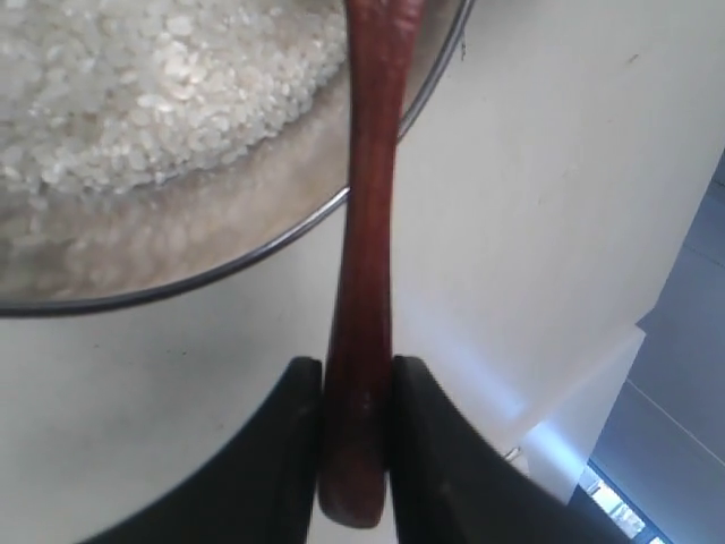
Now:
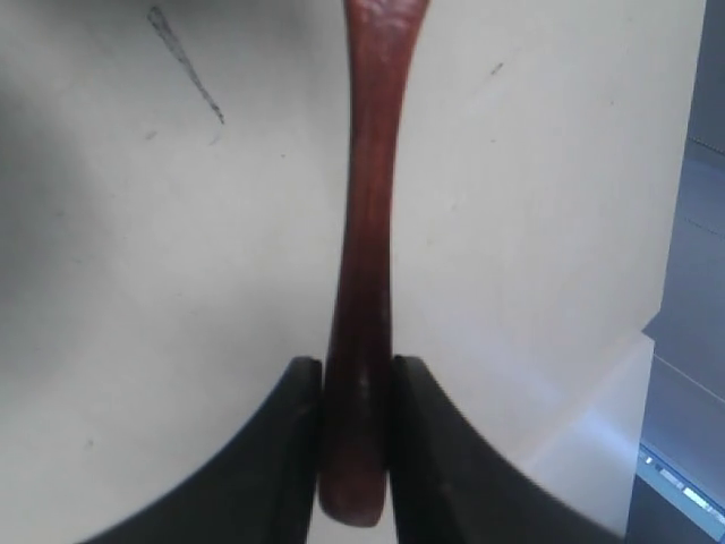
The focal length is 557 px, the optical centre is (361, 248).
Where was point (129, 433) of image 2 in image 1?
[304, 316]
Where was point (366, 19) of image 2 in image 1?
moved
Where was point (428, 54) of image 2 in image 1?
[602, 33]
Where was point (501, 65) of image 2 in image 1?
[640, 54]
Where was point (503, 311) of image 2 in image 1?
[561, 277]
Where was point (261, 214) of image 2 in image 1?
[454, 144]
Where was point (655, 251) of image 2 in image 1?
[671, 250]
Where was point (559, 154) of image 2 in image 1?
[645, 144]
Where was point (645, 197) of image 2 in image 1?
[682, 199]
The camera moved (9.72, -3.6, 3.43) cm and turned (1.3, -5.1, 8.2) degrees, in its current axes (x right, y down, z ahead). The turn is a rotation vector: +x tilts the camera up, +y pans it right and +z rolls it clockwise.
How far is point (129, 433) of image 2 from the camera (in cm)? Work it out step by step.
Match in image 1: (304, 316)
Lens distortion: small
Without the rotation = (304, 316) rotated by (-1.3, 5.1, -8.2) degrees = (365, 332)
Parallax in x = 365 - 129 = 236 px
Pixels from centre = 365 - 361 = 4 px
Depth = (focal length * move right - pixels from centre * move ahead) / parallax = (557 * 9.72 - 4 * 3.43) / 236 = (5414.04 - 13.72) / 236 = 5400.32 / 236 = 22.9 cm
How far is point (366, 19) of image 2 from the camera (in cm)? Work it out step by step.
Match in image 1: it moved, so can't triangulate
Estimated depth ≈ 9.3 cm
